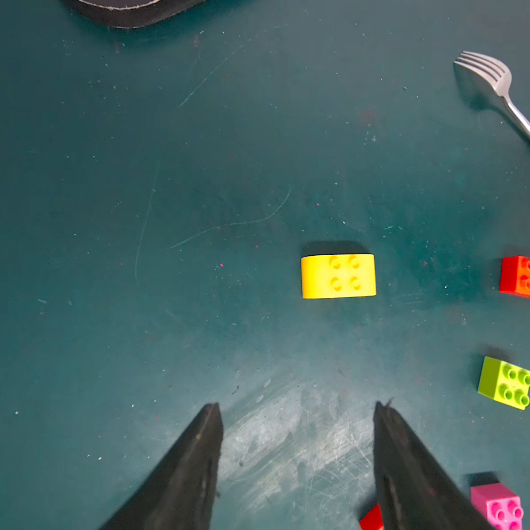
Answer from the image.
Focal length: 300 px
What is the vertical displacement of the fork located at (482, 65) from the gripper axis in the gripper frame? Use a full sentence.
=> In the tool frame, the up-or-down offset from the tool line to the fork located at (482, 65) is 4.5 inches up.
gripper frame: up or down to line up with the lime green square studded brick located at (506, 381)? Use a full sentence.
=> To aim directly at the lime green square studded brick located at (506, 381), the end effector must shift, in its own frame, down.
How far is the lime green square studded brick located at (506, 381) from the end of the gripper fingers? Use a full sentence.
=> Measured from the fingertips, the lime green square studded brick located at (506, 381) is 9.5 inches away.
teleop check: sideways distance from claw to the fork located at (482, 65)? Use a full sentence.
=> Measured sideways from the fingers, the position of the fork located at (482, 65) is 7.1 inches to the right.
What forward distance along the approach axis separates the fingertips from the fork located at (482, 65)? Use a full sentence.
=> Projected onto the approach axis, the distance from the fingertips to the fork located at (482, 65) comes to 10.9 inches.
